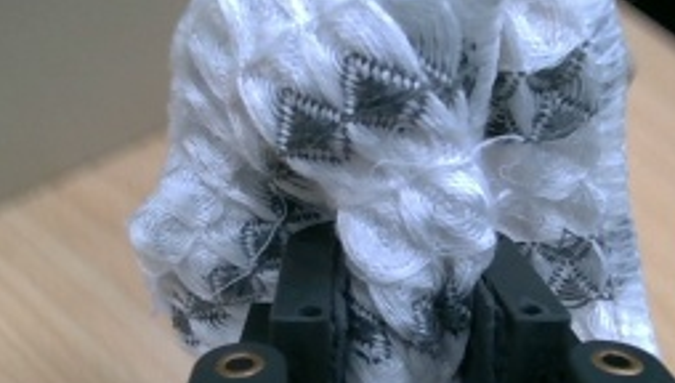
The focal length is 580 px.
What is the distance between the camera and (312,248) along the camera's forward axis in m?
0.085

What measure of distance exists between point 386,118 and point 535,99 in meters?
0.025

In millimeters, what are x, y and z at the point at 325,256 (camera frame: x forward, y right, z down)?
(83, -2, 9)

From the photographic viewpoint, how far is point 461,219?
0.079 meters

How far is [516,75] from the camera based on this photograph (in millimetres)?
86

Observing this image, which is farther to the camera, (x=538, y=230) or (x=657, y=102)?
(x=657, y=102)

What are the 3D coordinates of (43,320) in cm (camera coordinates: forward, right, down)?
(15.1, -7.7, 3.4)

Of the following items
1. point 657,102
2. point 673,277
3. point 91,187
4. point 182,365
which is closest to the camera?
point 182,365

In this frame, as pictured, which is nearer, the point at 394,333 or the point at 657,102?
the point at 394,333

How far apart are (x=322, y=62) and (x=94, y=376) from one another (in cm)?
11.2

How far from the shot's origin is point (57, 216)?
0.170m

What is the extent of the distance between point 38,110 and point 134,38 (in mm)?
33

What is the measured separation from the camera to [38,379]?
5.56 inches

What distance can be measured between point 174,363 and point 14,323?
41 mm

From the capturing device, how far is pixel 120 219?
17.6 centimetres

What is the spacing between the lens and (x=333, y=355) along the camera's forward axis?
0.239 ft

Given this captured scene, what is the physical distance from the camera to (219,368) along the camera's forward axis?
0.208ft

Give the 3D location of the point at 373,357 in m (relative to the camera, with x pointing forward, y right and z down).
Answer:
(0.079, 0.005, 0.023)

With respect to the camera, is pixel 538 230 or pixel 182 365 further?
pixel 182 365

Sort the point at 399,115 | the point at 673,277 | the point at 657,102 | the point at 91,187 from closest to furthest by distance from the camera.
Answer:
1. the point at 399,115
2. the point at 91,187
3. the point at 673,277
4. the point at 657,102

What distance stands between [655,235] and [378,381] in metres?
0.225

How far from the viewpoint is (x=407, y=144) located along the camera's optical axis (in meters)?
0.079

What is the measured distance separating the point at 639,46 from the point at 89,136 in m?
0.342
